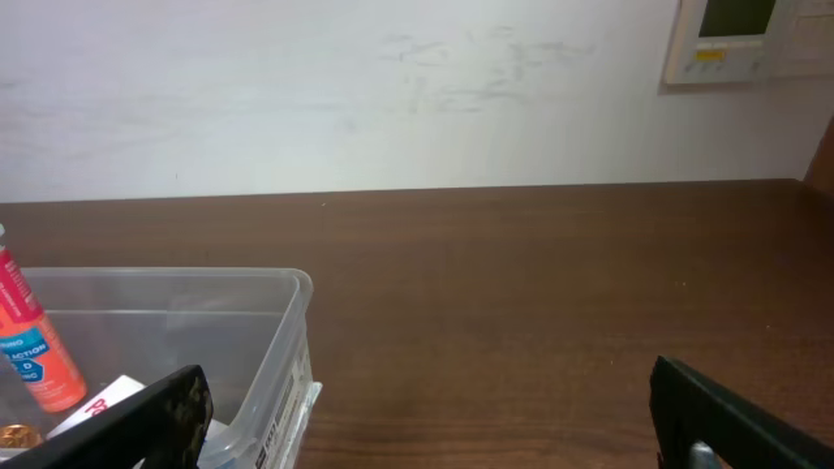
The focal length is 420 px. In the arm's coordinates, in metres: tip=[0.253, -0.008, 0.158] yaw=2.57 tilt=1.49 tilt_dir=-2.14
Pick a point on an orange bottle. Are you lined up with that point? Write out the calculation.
Orange bottle: pixel (33, 349)
Spot straight below the gripper: below the picture
Offset right in the picture ≈ -0.255 m
Offset up in the picture ≈ 0.138 m
Picture right, in the arm's axes = (cos(yaw), sin(yaw)) = (cos(2.57), sin(2.57)) = (-0.841, 0.541)
Picture up, in the arm's axes = (-sin(yaw), cos(yaw)) = (-0.541, -0.841)
Move = offset right × picture right + offset up × picture up = -0.255 × (-0.841, 0.541) + 0.138 × (-0.541, -0.841) = (0.140, -0.254) m
Target = tip + move = (0.253, -0.008) + (0.140, -0.254) = (0.393, -0.262) m
Distance to move = √(0.140² + (-0.254)²) = 0.290 m
Lined up (within 0.02 m)? 0.290 ≥ 0.02, so no
